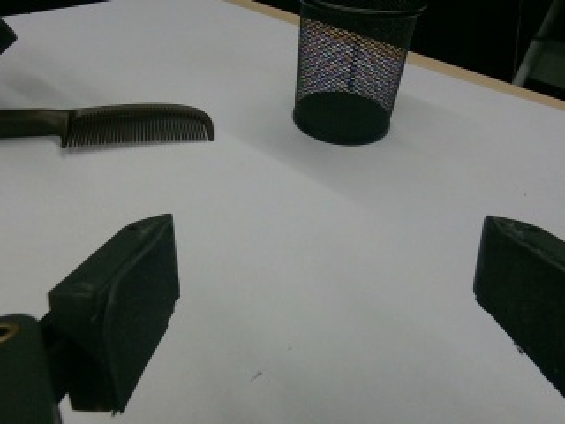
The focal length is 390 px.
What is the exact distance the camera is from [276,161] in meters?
0.279

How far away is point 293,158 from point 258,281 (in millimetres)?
115

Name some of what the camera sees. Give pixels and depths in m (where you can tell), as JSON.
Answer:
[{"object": "black mesh cup", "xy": [355, 73]}, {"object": "comb", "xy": [97, 124], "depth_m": 0.292}]

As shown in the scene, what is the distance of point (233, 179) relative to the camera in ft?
0.860

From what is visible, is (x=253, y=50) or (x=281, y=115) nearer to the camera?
(x=281, y=115)

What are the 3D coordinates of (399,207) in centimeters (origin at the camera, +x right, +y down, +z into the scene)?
(7.7, -0.3, 24.9)

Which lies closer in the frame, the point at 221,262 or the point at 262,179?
the point at 221,262

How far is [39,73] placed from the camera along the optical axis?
36.3cm

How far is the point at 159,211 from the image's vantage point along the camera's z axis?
0.775ft

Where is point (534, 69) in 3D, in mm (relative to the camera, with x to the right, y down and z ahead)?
(954, -539, 1417)

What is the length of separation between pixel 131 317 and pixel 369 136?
0.854 feet

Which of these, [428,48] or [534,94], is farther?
[428,48]

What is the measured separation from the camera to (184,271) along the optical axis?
0.668 feet

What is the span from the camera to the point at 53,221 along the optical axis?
225 millimetres

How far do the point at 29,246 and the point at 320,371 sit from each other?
0.168 metres

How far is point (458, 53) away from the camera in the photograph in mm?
1529

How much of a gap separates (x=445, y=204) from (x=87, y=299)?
0.786ft

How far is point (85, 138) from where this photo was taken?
0.283 meters
